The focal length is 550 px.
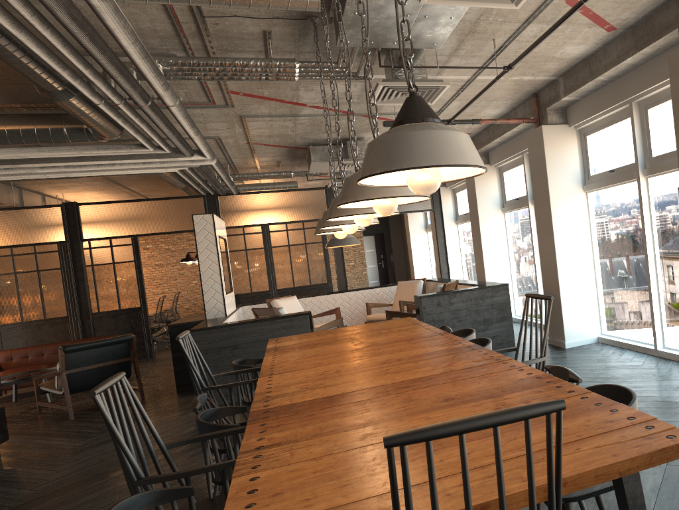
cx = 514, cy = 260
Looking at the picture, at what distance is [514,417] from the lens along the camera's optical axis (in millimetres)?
1053

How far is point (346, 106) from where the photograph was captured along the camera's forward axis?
633 centimetres

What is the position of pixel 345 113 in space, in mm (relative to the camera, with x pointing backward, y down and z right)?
(-6642, -1764, -2037)

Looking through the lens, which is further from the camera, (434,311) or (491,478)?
(434,311)

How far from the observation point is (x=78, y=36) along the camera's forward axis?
2.94 meters

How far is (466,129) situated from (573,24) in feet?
12.8

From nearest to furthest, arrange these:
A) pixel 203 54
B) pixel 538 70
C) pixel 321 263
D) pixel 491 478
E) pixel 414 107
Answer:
pixel 491 478 < pixel 414 107 < pixel 203 54 < pixel 538 70 < pixel 321 263

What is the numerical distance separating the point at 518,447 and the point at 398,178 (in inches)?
33.8

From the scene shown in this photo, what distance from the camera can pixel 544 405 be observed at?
42.4 inches

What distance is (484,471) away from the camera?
1.38 m

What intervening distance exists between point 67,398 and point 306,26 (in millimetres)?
4835

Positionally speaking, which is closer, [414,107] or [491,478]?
[491,478]

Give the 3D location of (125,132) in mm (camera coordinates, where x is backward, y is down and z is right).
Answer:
(-6360, -1475, -4487)

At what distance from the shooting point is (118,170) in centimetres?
650

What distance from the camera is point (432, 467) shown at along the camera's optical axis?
1021 millimetres

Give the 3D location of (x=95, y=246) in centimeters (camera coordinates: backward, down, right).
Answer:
(-969, -25, -736)

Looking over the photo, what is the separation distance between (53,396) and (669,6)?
8.74 metres

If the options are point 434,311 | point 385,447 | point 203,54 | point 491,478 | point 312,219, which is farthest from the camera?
point 312,219

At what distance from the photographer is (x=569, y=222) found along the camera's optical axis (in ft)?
21.8

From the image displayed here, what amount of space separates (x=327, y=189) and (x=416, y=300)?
14.8 ft

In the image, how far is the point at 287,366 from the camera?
312 cm

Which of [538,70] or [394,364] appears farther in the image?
[538,70]

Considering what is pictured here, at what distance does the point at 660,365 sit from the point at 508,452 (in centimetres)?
411
